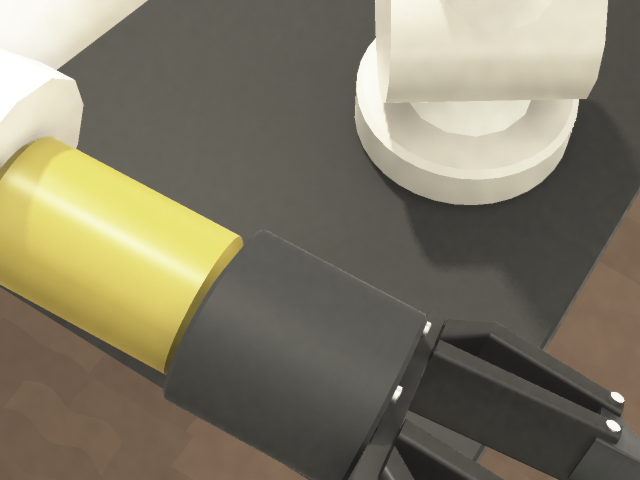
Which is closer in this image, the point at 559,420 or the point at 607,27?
the point at 559,420

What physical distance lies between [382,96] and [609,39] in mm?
199

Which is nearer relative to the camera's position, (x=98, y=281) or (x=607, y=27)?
(x=98, y=281)

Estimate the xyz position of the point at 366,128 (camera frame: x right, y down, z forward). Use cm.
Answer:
(2.8, -6.7, 67.3)

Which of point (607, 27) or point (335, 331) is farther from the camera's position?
point (607, 27)

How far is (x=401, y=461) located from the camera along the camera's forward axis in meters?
0.280

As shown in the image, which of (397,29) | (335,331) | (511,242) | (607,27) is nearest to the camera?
(335,331)

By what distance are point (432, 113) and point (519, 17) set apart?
0.101m

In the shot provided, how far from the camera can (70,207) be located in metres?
0.302

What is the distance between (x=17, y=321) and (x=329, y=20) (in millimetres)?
1070

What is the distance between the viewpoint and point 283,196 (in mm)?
678

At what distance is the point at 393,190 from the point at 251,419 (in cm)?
40.0

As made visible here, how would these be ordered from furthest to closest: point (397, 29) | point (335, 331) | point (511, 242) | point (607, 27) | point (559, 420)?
point (607, 27) → point (511, 242) → point (397, 29) → point (559, 420) → point (335, 331)

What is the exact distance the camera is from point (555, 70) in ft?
1.948

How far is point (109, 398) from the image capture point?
5.304ft

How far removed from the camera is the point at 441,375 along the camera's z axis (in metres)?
0.326

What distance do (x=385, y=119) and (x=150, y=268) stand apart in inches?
15.13

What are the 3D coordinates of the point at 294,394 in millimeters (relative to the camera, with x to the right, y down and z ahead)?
(-7, 40, 287)

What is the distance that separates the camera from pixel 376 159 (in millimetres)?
681

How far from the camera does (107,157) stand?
2.269 ft

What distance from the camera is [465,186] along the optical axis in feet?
2.148

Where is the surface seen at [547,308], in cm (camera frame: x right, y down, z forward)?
(13.0, 3.9, 64.0)

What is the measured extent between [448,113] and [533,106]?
60 millimetres
